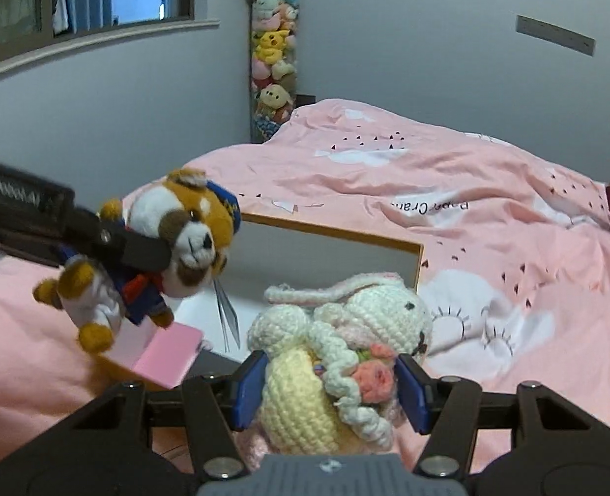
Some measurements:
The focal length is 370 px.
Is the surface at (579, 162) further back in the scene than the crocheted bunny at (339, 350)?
yep

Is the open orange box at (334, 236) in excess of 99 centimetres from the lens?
nope

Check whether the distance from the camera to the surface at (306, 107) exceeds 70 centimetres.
yep

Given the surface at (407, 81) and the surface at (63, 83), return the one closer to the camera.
the surface at (63, 83)

